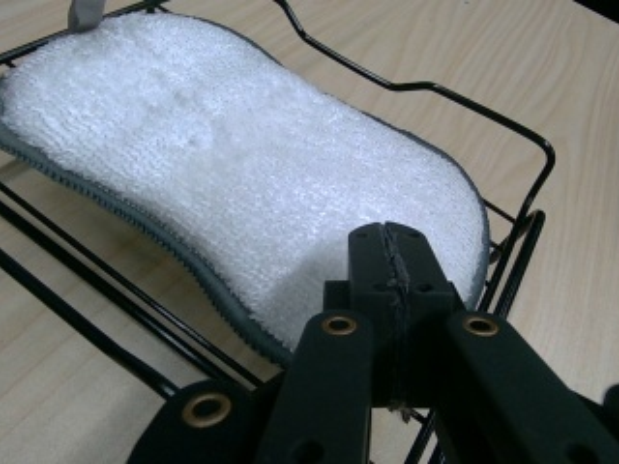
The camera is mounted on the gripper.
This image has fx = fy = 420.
Prompt: Tell me how far into the scene pixel column 55, row 122 sits, measured from the camera.
Response: 13.0 centimetres.

Prompt: From where this photo was taken, how far away is pixel column 209, row 182?
Response: 12.8 centimetres from the camera.

Prompt: As seen in the photo, which lies farther from the camera: pixel column 513, row 62 or pixel column 490, row 209?
Response: The more distant is pixel column 513, row 62.

Prompt: How much distance lies between pixel column 587, row 159 and pixel column 513, row 62, point to point?
Response: roughly 9.6 centimetres

Prompt: What depth would a depth sensor at the camera report for pixel column 587, row 159?
Response: It's roughly 24.5 centimetres from the lens.

Prompt: Quick one: depth of pixel column 585, row 316?
Response: Depth: 18.0 centimetres.

